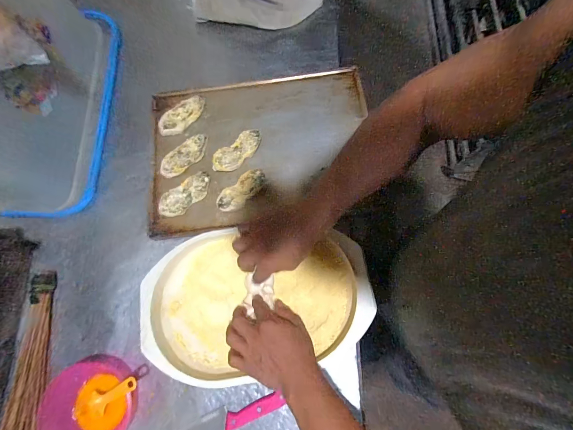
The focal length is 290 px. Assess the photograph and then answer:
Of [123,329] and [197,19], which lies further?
[197,19]

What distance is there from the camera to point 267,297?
19.59 inches

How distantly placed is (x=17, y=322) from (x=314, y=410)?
0.55 meters

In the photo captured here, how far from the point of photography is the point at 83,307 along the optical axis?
1.771ft

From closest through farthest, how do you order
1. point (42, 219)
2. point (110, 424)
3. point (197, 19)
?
point (110, 424) → point (42, 219) → point (197, 19)

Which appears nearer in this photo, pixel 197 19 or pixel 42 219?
pixel 42 219

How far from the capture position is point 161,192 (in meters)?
0.58

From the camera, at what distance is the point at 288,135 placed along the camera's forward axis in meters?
0.63

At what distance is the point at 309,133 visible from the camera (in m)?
0.62

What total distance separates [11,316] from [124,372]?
230 millimetres

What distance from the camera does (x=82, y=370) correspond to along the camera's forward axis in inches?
19.55

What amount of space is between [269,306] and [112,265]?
32.0cm

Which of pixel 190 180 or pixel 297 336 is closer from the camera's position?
pixel 297 336

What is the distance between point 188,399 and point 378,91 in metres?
0.68

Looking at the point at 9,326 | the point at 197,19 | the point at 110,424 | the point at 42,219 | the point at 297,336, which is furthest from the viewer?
the point at 197,19

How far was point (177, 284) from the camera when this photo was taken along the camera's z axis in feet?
1.71

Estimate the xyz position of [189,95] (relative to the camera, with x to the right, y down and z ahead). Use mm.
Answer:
(-215, -264, 645)

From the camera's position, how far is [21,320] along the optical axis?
0.53 m

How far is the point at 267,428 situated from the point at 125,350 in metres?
0.28

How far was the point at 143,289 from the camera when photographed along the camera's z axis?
20.26 inches

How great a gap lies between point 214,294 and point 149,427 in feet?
0.78

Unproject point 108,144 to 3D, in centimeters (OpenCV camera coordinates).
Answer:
(-37.7, -14.9, 61.6)

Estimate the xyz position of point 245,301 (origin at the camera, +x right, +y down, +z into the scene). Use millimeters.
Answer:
(-70, 149, 501)
